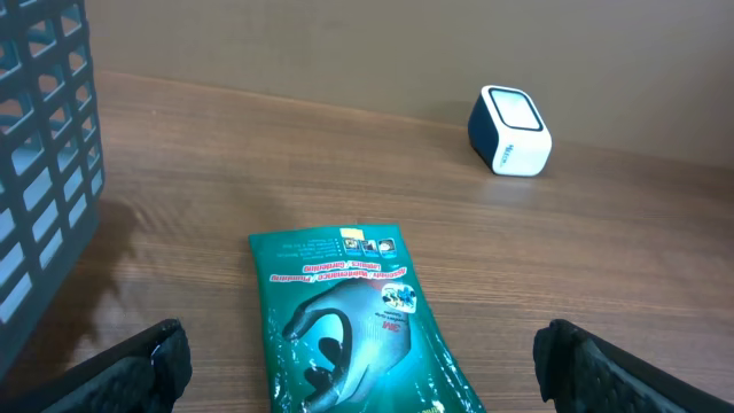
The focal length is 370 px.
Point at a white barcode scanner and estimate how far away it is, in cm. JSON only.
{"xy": [508, 131], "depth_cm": 50.6}
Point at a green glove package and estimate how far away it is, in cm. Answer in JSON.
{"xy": [360, 359], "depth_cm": 24.5}
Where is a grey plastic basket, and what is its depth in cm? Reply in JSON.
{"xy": [52, 172], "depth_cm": 22.8}
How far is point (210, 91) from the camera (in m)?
0.555
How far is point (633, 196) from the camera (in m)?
0.572
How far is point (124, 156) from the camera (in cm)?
39.2
